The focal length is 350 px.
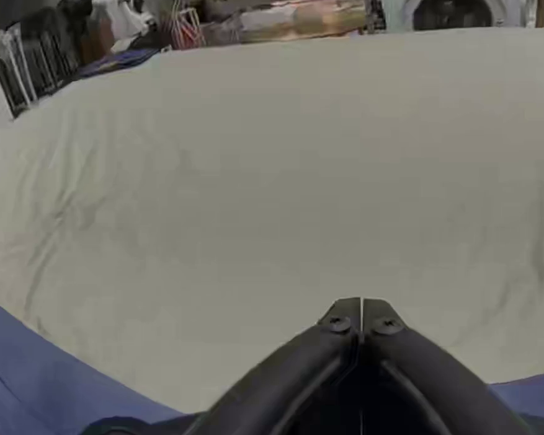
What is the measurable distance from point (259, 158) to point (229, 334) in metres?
0.259

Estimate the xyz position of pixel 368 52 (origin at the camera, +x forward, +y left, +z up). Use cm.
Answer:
(75.2, -22.2, 39.3)

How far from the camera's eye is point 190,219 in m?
0.413

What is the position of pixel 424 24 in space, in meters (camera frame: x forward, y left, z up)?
(1.229, -0.623, 0.811)

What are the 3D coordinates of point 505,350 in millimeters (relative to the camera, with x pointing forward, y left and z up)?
(208, -160, -106)

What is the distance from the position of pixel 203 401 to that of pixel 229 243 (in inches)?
6.51

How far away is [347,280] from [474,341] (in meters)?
0.118

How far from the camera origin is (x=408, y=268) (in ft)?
0.951

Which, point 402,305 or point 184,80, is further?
point 184,80

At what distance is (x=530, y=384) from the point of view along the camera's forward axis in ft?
0.597

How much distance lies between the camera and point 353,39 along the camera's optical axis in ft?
2.819

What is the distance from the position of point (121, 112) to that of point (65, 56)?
483.0 cm

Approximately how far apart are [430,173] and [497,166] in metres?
0.081

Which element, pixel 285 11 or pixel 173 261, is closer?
pixel 173 261

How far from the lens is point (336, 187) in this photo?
1.295 feet

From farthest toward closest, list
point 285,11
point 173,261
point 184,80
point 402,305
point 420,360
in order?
point 285,11, point 184,80, point 173,261, point 402,305, point 420,360

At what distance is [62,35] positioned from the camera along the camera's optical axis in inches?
161.11

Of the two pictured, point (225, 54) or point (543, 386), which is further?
point (225, 54)

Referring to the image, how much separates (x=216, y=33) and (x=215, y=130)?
4537mm

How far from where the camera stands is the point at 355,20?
1.647 m

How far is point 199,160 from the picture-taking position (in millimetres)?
510

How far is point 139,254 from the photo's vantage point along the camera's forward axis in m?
0.388

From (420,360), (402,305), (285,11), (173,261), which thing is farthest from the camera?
(285,11)
